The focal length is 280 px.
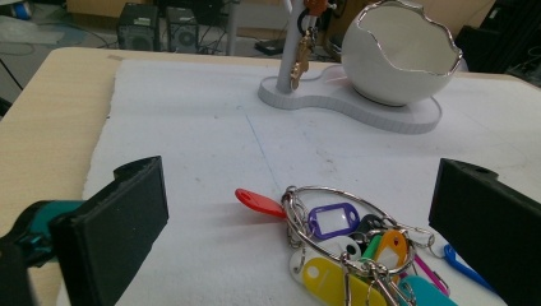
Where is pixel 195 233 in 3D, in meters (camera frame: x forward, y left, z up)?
(0.180, 0.049, -0.053)

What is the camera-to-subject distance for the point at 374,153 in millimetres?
287

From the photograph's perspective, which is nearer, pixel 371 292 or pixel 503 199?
pixel 503 199

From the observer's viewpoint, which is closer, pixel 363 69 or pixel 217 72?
pixel 363 69

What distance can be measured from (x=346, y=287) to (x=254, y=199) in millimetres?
74

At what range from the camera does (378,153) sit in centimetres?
28.8

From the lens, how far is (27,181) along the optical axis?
210 mm

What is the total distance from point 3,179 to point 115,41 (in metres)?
2.147

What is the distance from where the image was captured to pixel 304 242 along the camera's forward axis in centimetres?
16.6

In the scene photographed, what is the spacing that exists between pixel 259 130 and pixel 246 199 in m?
0.119

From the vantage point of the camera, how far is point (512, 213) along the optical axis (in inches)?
2.56

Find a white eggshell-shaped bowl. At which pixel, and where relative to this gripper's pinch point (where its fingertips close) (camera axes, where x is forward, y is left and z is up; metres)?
(401,54), offset (0.270, -0.172, 0.145)

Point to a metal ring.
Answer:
[347, 240]

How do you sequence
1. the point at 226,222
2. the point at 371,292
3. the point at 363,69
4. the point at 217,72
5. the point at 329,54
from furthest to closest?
the point at 329,54, the point at 217,72, the point at 363,69, the point at 226,222, the point at 371,292

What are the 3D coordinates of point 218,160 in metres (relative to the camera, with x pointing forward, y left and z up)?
(0.237, 0.044, -0.006)

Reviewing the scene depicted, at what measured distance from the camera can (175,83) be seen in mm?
325

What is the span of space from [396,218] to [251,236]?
11.8cm

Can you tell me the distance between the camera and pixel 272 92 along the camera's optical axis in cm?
32.0

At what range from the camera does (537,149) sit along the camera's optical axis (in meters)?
0.364
